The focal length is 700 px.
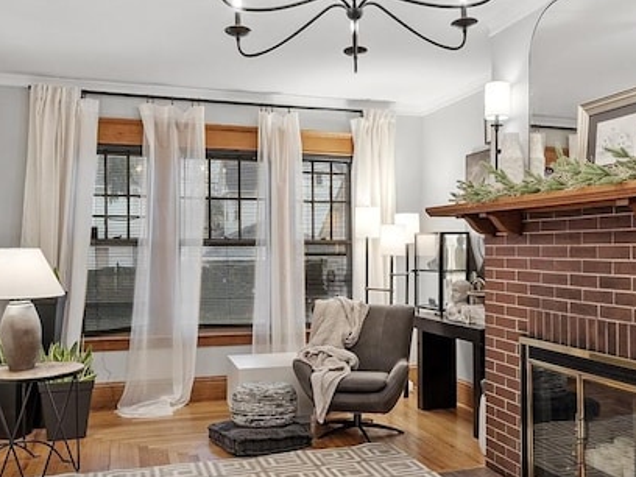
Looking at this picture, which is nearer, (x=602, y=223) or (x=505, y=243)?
(x=602, y=223)

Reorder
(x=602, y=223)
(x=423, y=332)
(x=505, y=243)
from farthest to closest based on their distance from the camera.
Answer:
(x=423, y=332) > (x=505, y=243) > (x=602, y=223)

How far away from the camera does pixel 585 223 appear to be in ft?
10.4

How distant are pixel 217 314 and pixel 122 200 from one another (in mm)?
1281

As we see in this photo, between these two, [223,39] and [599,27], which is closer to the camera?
[599,27]

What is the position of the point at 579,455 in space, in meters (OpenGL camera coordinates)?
(1.19, -0.99, -3.18)

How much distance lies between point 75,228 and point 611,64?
4.11m

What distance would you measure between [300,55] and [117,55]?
128 centimetres

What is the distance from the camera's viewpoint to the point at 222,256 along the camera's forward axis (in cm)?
627

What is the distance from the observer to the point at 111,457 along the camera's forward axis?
4.44 meters

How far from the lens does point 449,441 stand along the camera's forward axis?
4.62 m

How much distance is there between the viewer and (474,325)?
473 centimetres

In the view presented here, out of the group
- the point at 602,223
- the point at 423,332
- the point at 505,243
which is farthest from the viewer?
the point at 423,332

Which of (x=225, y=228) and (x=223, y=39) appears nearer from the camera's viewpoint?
(x=223, y=39)

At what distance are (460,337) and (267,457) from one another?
151 cm

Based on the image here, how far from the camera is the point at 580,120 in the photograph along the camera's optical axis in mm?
3251

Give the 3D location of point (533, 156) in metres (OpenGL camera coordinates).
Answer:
(1.13, 0.43, -3.66)

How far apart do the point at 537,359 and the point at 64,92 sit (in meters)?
4.18

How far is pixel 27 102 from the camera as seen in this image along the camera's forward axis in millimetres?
5651

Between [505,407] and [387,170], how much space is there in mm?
3107

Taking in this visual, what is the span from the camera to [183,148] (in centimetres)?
592

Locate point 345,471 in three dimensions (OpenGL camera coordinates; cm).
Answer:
(16, -134, -402)

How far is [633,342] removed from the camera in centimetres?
285
